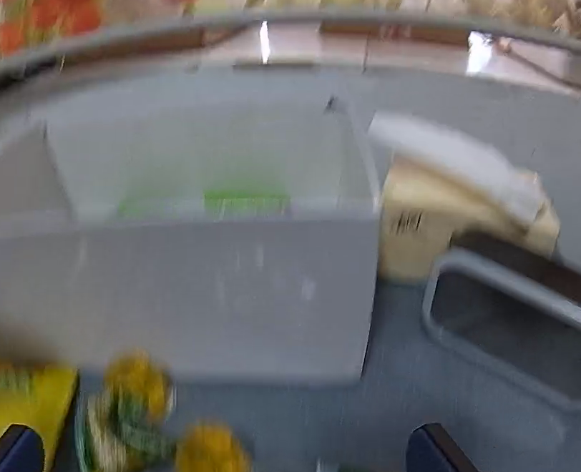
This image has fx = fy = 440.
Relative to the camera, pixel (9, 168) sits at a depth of 32.5 centimeters.
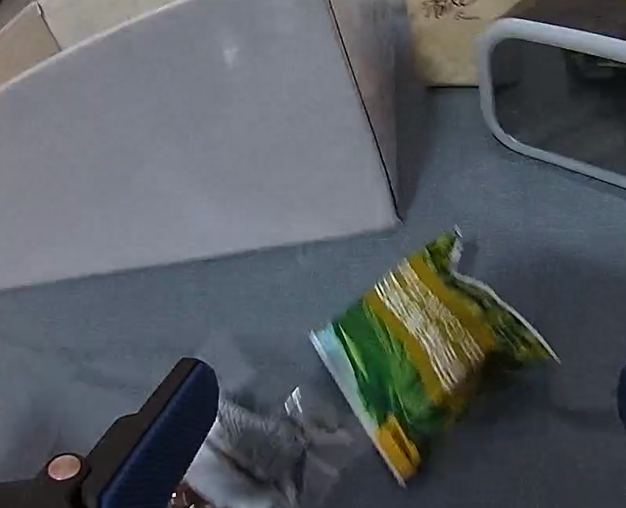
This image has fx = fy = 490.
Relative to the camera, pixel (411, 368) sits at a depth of 14.8 centimeters.
